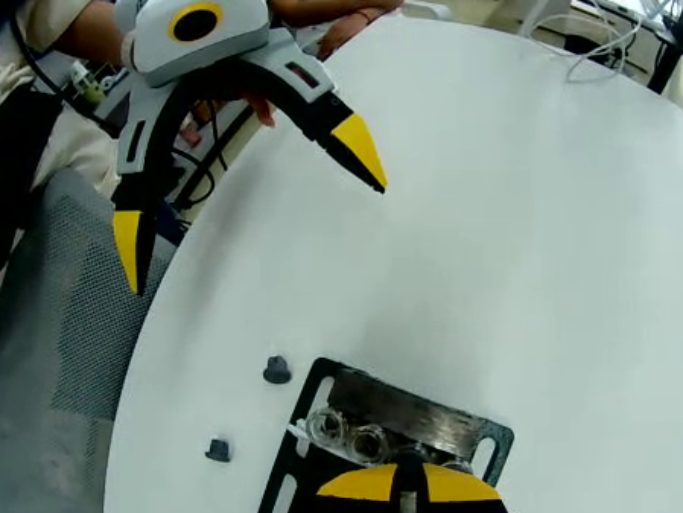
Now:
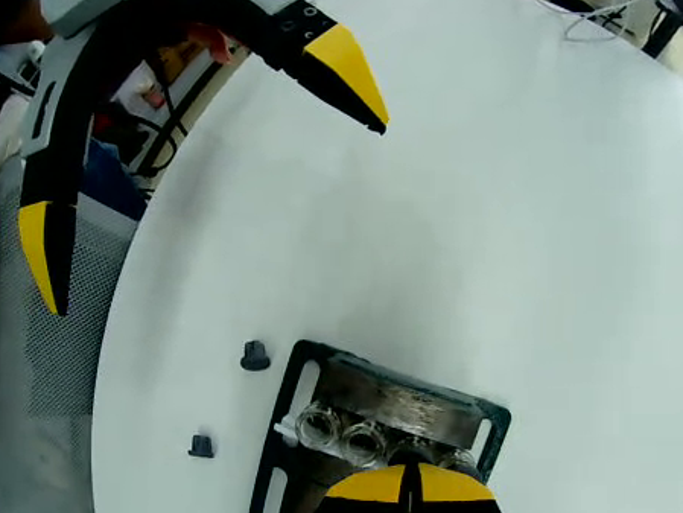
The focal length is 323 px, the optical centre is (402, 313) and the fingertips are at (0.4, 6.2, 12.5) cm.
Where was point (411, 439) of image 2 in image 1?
[413, 444]
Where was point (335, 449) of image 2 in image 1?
[342, 451]
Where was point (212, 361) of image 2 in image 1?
[236, 371]
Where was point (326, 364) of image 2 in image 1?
[339, 375]
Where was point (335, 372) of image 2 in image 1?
[347, 381]
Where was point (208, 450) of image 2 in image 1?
[224, 454]
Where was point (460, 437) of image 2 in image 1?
[459, 445]
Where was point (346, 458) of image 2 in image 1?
[351, 460]
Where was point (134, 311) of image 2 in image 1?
[167, 324]
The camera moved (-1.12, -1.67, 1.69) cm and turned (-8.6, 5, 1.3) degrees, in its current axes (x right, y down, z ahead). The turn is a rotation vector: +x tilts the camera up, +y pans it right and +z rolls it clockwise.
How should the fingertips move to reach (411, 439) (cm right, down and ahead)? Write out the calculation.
In image 1: (413, 444)
Lens distortion: small
With the camera's turn undone = (413, 444) rotated by (8.6, -5, -1.3) degrees = (387, 390)
Shift in y = 390 - 439 = -49 px
Pixels from centre = 390 - 313 = 77 px
Depth = (focal length * move down - pixels from centre * move ahead) / shift = (323 * (-1.67) - 77 * 1.69) / (-49) = (-539.41 - 130.13) / (-49) = -669.54 / (-49) = 13.7 cm
Right of the camera ~ 0.4 cm
Down from the camera ~ 5.6 cm
Offset = (right, down, depth) - fingertips = (0.4, 5.6, 13.7) - (0.4, 6.2, 12.5) = (0.0, -0.6, 1.2) cm
If I closed now, would that point be between the fingertips? maybe
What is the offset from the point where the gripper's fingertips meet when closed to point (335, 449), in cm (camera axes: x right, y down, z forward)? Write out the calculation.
In image 1: (342, 451)
Lens distortion: small
With the camera's turn undone = (342, 451) rotated by (8.6, -5, -1.3) degrees = (319, 400)
Shift in y = 400 - 449 = -49 px
Pixels from centre = 400 - 313 = 87 px
Depth = (focal length * move down - pixels from centre * move ahead) / shift = (323 * (-1.67) - 87 * 1.69) / (-49) = (-539.41 - 147.03) / (-49) = -686.44 / (-49) = 14.0 cm
Right of the camera ~ -3.2 cm
Down from the camera ~ 6.4 cm
Offset = (right, down, depth) - fingertips = (-3.2, 6.4, 14.0) - (0.4, 6.2, 12.5) = (-3.6, 0.2, 1.5) cm
If I closed now, would that point be between the fingertips? maybe
